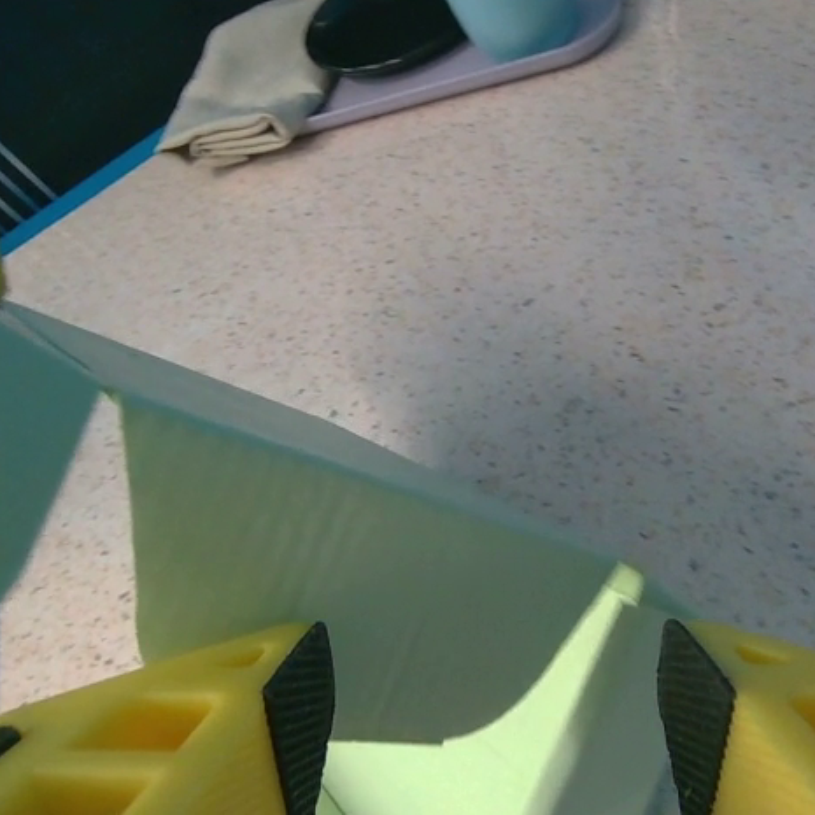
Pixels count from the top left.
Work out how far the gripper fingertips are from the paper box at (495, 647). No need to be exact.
3 centimetres
